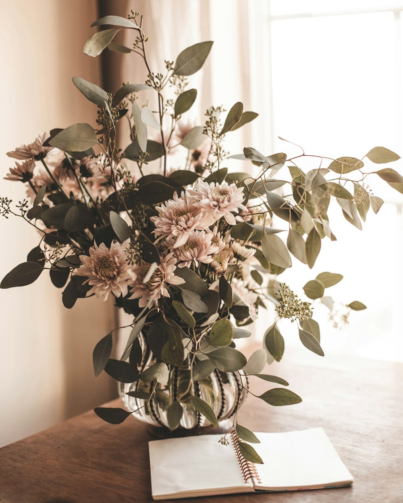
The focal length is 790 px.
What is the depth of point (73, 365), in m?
1.71
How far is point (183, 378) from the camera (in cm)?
126.0
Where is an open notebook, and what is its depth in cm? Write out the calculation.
Position in the image: (241, 473)
Opposite edges: (151, 468), (340, 461)
Apparent span = sqrt((340 - 151)**2 + (468 - 461)**2) = 189 px
True span ~ 29.3 cm
Depth = focal length * true span / apparent span = 790 * 29.3 / 189 = 122.5 cm
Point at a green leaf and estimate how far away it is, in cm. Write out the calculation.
Position in the image: (139, 126)
Opposite edges: (134, 102), (145, 151)
Apparent span = sqrt((145 - 134)**2 + (151 - 102)**2) = 50 px
True span ~ 7.7 cm
Depth = focal length * true span / apparent span = 790 * 7.7 / 50 = 121.7 cm
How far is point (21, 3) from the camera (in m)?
1.54
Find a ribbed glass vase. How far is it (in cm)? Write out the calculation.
Position in the image: (177, 385)
Opposite edges: (119, 392), (244, 395)
Apparent span = sqrt((244 - 119)**2 + (395 - 392)**2) = 125 px
True span ~ 20.4 cm
Depth = focal length * true span / apparent span = 790 * 20.4 / 125 = 128.9 cm
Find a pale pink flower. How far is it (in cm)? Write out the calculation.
Position in the image: (179, 219)
Opposite edges: (155, 225), (206, 213)
Apparent span = sqrt((206 - 155)**2 + (225 - 213)**2) = 52 px
True span ~ 7.3 cm
Depth = focal length * true span / apparent span = 790 * 7.3 / 52 = 110.9 cm
